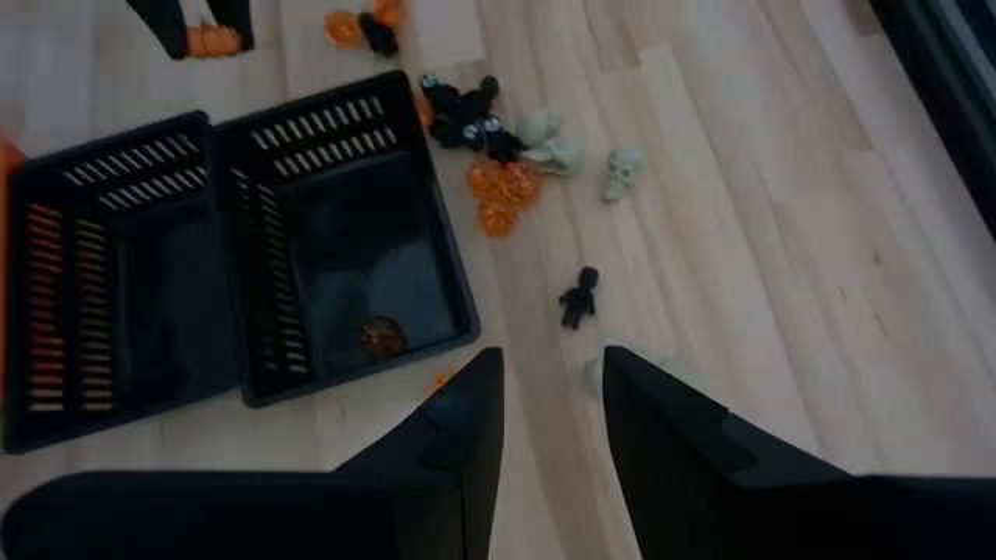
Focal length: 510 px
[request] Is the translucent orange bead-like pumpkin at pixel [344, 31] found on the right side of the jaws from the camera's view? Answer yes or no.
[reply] no
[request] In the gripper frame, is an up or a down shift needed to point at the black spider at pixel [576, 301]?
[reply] down
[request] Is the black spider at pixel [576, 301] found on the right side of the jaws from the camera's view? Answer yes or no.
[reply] yes
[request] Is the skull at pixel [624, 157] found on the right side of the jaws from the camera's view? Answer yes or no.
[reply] yes
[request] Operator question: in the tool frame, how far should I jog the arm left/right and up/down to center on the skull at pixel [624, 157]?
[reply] 2.4 inches right, 0.8 inches up
